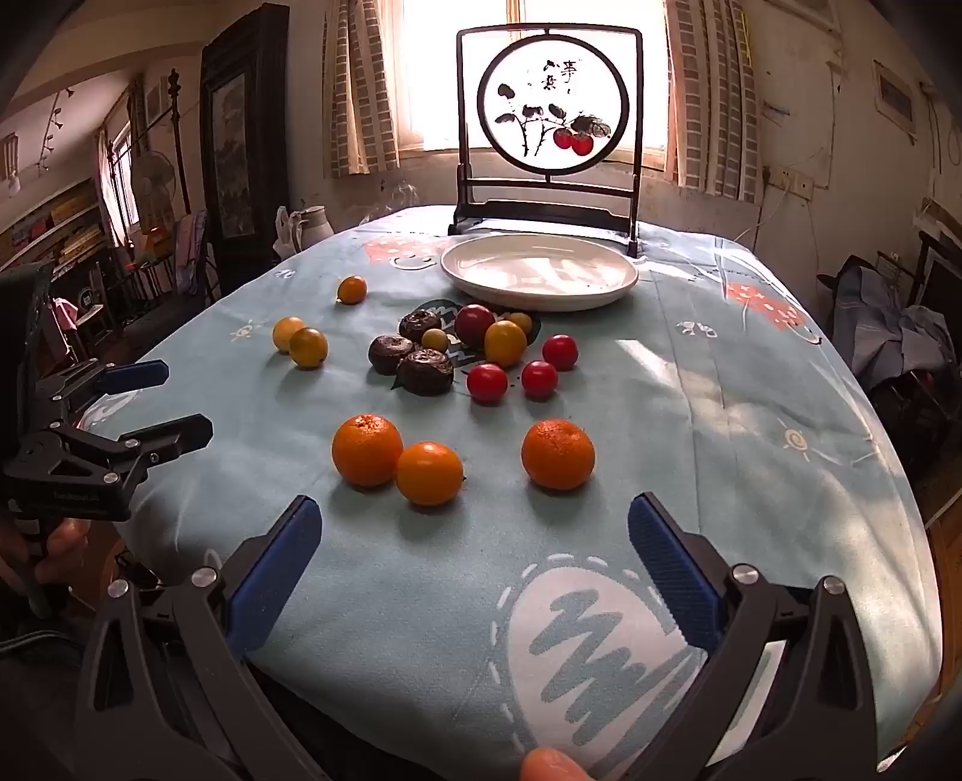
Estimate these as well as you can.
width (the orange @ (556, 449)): 4.3 cm
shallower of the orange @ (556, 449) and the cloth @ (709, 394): the orange
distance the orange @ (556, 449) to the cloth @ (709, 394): 16.8 cm
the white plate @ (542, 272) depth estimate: 48.4 cm
